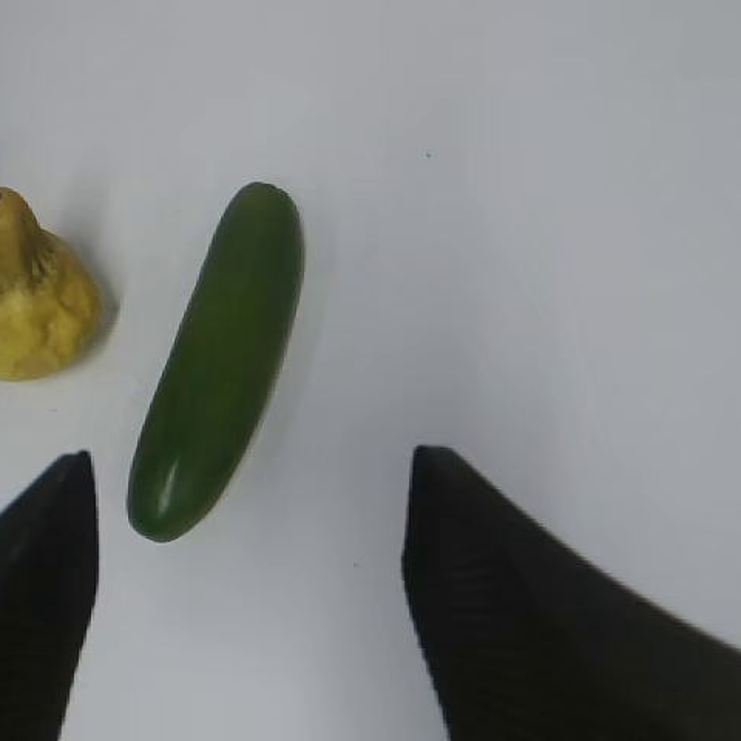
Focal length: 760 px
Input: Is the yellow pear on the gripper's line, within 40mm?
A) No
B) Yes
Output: A
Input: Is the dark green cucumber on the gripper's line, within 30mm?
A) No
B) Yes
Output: A
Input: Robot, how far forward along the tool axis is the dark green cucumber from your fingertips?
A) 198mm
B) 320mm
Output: A
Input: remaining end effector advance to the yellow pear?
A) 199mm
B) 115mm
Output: A
